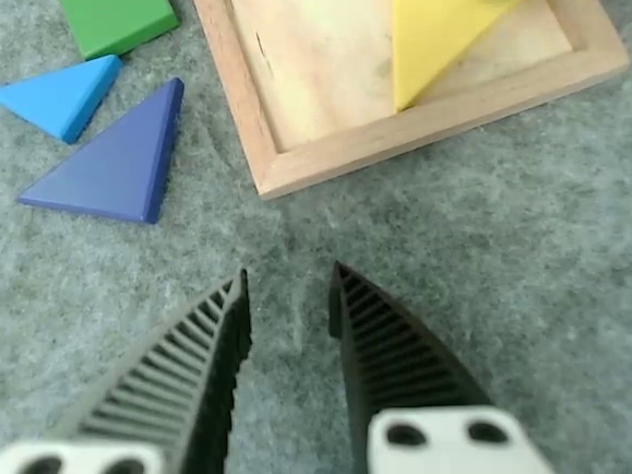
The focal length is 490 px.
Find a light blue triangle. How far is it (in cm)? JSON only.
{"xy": [61, 98], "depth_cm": 15.8}
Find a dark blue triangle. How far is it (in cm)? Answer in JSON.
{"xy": [115, 163], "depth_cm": 15.1}
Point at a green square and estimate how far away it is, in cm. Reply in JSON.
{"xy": [112, 0], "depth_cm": 15.9}
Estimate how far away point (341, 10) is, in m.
0.153
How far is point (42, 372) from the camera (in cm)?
15.0
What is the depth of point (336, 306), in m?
0.117
